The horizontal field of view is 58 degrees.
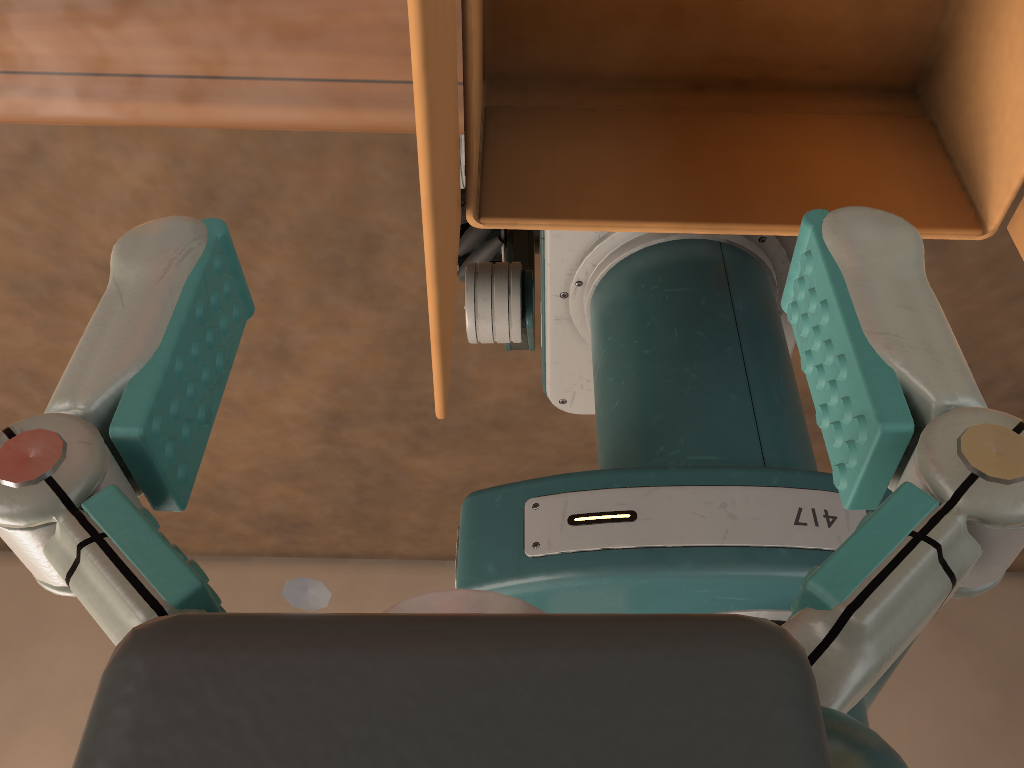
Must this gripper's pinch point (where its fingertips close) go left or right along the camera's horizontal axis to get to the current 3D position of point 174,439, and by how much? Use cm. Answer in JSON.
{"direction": "left", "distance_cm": 3.6}

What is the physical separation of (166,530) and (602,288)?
5.211 feet

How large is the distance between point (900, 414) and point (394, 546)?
6.898 feet

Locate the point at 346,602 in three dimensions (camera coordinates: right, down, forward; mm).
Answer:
(-377, 497, 2108)

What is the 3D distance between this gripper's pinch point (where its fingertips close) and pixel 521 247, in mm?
1162

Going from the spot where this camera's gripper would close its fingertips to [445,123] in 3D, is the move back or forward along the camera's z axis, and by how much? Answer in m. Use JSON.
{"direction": "forward", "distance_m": 0.105}

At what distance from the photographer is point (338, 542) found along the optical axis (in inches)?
83.70

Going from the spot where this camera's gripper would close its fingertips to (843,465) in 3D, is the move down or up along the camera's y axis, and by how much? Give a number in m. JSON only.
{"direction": "down", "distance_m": 0.025}

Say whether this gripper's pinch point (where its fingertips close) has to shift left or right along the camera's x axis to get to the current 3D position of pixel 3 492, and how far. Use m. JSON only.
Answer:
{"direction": "left", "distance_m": 0.048}

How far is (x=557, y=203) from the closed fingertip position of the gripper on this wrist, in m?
0.205

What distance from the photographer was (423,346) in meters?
1.616

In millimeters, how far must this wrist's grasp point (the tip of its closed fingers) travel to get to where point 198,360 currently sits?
41

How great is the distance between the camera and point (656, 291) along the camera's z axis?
0.769 metres

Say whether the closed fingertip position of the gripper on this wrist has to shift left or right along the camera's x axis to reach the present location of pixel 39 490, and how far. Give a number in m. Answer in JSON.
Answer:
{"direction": "left", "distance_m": 0.045}

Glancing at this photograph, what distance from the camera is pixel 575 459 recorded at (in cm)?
186.7

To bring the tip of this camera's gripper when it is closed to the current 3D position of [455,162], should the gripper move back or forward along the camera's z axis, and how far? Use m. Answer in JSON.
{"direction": "forward", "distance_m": 0.150}

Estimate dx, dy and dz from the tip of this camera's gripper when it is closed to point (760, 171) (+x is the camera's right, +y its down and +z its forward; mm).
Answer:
(89, -60, 213)

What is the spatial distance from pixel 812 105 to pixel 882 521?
1.039ft

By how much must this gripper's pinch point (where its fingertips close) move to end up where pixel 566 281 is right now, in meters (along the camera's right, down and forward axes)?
(0.051, -0.079, 0.748)

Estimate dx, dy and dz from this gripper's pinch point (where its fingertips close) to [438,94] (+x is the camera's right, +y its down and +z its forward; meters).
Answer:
(-0.016, -0.046, 0.081)
